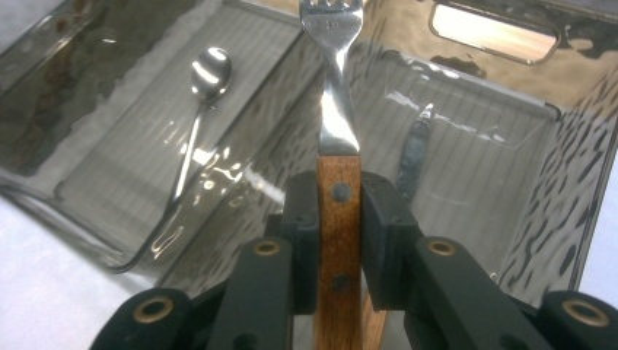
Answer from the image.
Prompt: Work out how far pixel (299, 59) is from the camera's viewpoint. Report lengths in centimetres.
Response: 19.7cm

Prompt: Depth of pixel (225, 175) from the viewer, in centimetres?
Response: 16.8cm

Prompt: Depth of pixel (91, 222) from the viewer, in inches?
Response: 9.5in

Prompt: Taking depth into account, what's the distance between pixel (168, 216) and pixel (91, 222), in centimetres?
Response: 13.0cm

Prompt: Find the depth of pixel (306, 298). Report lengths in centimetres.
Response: 7.0cm

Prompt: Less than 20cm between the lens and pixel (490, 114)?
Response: no

